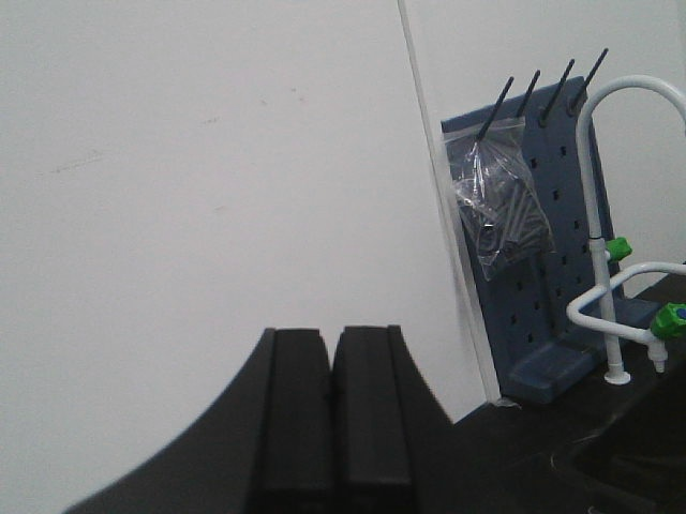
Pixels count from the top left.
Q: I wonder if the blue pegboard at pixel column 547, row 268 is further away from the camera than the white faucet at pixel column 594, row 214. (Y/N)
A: Y.
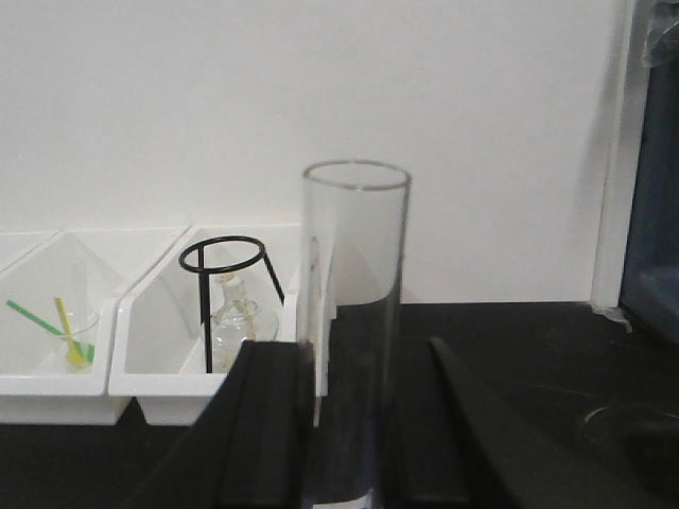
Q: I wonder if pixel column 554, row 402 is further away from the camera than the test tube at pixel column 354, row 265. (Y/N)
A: Y.
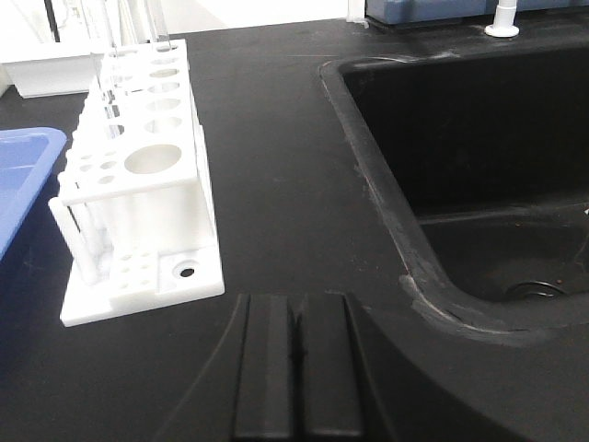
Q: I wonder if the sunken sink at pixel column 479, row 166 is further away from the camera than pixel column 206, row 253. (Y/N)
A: Y.
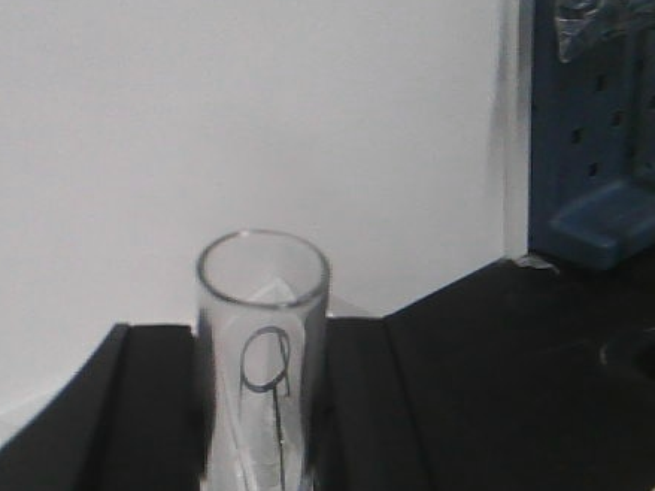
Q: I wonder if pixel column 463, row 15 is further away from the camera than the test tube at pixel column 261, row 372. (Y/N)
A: Y.
